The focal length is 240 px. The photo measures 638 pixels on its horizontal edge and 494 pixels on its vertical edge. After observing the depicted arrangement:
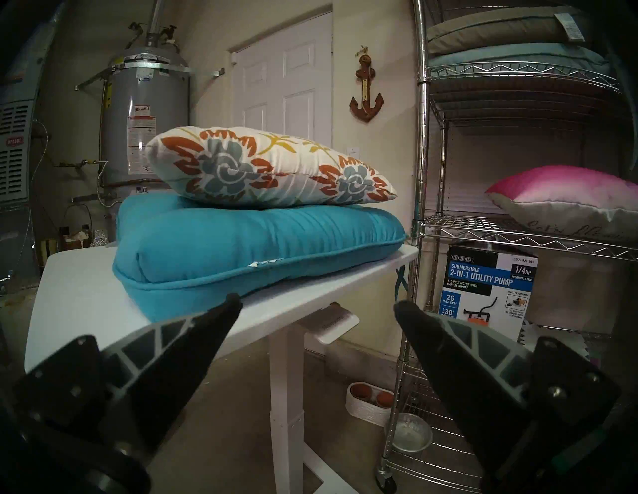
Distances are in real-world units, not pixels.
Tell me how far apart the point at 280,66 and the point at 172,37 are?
155.7 centimetres

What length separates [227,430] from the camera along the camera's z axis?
3.349 feet

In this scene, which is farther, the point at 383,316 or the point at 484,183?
the point at 383,316

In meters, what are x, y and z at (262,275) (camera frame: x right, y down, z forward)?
(-0.052, 0.028, 0.227)

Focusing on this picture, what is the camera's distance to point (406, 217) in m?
1.087

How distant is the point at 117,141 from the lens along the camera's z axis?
139.3cm

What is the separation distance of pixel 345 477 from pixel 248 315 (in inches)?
40.35

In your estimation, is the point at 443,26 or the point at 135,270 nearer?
the point at 135,270

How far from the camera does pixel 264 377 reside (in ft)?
4.650

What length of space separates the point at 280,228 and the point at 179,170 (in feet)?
0.355

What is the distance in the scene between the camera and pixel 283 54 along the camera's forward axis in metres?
1.321

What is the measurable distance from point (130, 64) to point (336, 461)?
8.351ft

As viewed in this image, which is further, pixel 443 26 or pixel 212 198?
pixel 443 26

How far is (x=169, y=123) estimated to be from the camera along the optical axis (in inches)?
62.26

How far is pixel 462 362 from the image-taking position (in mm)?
70

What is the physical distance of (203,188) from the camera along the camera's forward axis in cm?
23.6

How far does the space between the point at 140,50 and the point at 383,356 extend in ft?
8.373

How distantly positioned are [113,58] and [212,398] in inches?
92.62

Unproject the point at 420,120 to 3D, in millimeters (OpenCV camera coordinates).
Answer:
(237, -288, 531)

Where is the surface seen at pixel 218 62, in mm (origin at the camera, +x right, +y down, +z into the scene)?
(-741, -1368, 1618)

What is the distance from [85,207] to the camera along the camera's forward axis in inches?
52.80

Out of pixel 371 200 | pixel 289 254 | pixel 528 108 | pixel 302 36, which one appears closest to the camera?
pixel 289 254

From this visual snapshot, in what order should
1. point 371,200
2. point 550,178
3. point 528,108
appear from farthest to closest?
point 528,108
point 550,178
point 371,200
